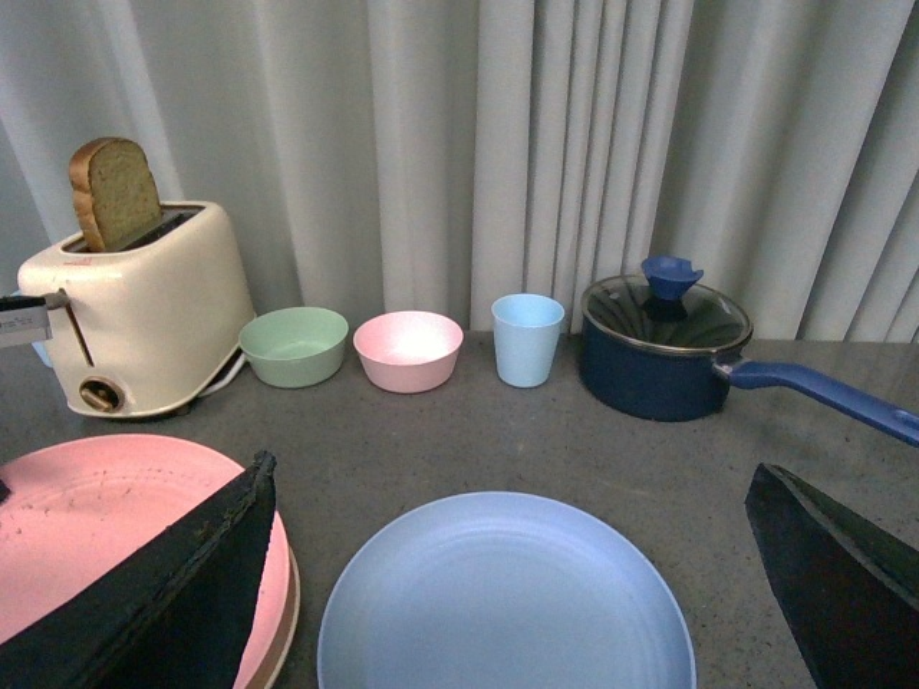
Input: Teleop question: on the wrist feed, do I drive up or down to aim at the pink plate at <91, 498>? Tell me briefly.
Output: Down, as the camera sees it.
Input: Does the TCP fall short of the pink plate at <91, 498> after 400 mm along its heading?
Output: no
